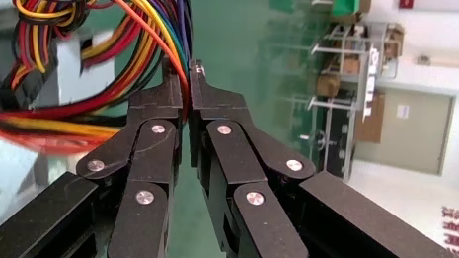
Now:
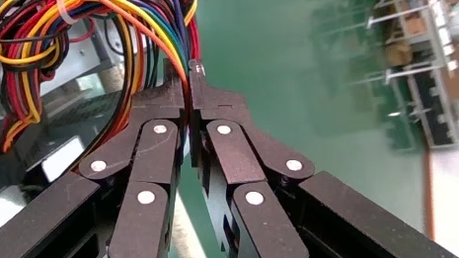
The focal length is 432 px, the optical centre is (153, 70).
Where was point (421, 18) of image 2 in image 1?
[359, 61]
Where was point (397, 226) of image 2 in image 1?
on the gripper
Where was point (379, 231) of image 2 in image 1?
on the gripper
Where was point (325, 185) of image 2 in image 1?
on the gripper
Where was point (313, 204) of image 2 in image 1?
on the gripper
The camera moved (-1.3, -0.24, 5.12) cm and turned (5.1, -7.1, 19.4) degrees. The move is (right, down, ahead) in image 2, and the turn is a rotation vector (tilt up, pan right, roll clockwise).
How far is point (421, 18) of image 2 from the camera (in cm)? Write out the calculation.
Match in image 1: (359, 61)
Lens distortion: small
Without the rotation = (359, 61) rotated by (-5.1, 7.1, -19.4) degrees = (417, 18)
Disparity in x = 417 − 421 = -4 px, too small to triangulate
Depth ≈ 345.7 cm
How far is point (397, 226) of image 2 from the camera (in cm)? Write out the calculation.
Match in image 1: it moves with the camera, so can't triangulate
Depth ≈ 8.0 cm
